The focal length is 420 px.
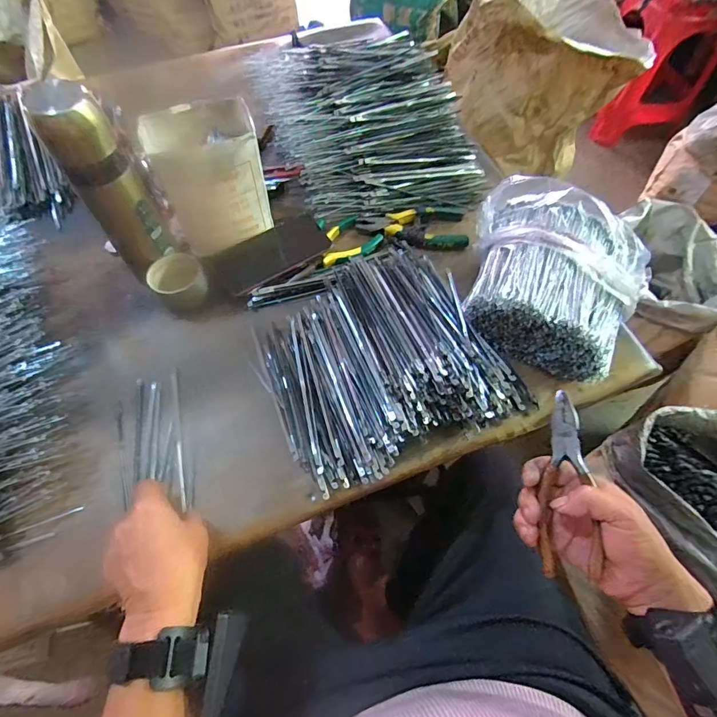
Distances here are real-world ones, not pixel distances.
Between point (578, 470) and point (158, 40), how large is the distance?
7.978ft

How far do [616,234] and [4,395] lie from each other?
701 millimetres

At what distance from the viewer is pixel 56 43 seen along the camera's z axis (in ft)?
3.304

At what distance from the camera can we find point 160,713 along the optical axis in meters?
0.286

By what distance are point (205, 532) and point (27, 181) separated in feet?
1.886

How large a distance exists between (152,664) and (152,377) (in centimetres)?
30.1

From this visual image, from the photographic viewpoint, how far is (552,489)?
374 millimetres

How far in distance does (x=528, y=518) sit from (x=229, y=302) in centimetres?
41.5

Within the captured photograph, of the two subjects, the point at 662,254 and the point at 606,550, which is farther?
the point at 662,254

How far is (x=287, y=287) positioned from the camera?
0.542 meters

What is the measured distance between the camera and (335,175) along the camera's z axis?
60.0cm

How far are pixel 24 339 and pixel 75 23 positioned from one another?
2290 mm

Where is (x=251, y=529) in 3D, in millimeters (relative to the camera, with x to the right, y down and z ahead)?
(-109, 174, 426)

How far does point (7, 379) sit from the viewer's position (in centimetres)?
43.8

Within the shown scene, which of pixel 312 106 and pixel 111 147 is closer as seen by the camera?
pixel 111 147

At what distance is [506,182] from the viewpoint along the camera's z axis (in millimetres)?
538

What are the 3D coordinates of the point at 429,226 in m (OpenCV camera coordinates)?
(0.104, -0.194, 0.615)

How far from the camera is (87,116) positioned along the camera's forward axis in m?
0.382

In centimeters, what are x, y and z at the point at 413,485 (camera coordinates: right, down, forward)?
(13.7, 31.5, 104.7)

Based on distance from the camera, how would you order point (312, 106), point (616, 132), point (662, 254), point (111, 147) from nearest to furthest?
point (111, 147), point (312, 106), point (662, 254), point (616, 132)

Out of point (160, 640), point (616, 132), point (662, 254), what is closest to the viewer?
point (160, 640)

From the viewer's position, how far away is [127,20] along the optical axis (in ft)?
6.205

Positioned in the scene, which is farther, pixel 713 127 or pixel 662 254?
pixel 713 127
